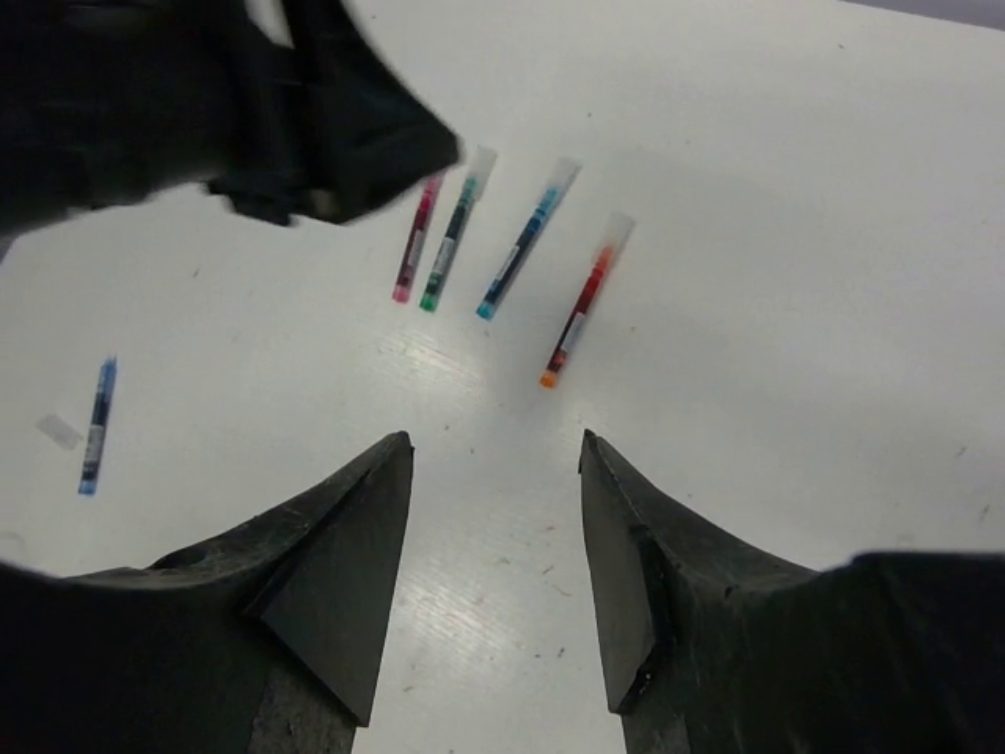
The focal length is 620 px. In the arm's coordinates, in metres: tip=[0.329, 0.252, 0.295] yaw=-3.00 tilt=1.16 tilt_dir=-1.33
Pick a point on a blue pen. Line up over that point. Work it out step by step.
Blue pen: pixel (567, 168)
Going straight down, the gripper lands at: (611, 510)
Error right in the picture ≈ -0.021 m
Error up in the picture ≈ 0.261 m
Picture right, in the arm's axes = (cos(yaw), sin(yaw)) = (cos(-3.00), sin(-3.00)) = (-0.990, -0.141)
Picture up, in the arm's axes = (-sin(yaw), cos(yaw)) = (0.141, -0.990)
Move = error right * picture right + error up * picture up = -0.021 * (-0.990, -0.141) + 0.261 * (0.141, -0.990) = (0.058, -0.255) m
Target = tip + move = (0.329, 0.252) + (0.058, -0.255) = (0.387, -0.003) m
Distance to move = sqrt(0.058^2 + (-0.255)^2) = 0.262 m
Lined up already (within 0.02 m)? 0.262 >= 0.02, so no
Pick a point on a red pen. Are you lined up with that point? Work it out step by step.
Red pen: pixel (619, 226)
Going straight down, the gripper lands at: (611, 510)
Error right in the picture ≈ 0.015 m
Error up in the picture ≈ 0.206 m
Picture right, in the arm's axes = (cos(yaw), sin(yaw)) = (cos(-3.00), sin(-3.00)) = (-0.990, -0.141)
Picture up, in the arm's axes = (-sin(yaw), cos(yaw)) = (0.141, -0.990)
Move = error right * picture right + error up * picture up = 0.015 * (-0.990, -0.141) + 0.206 * (0.141, -0.990) = (0.014, -0.206) m
Target = tip + move = (0.329, 0.252) + (0.014, -0.206) = (0.343, 0.046) m
Distance to move = sqrt(0.014^2 + (-0.206)^2) = 0.206 m
Lined up (within 0.02 m)? 0.206 >= 0.02, so no
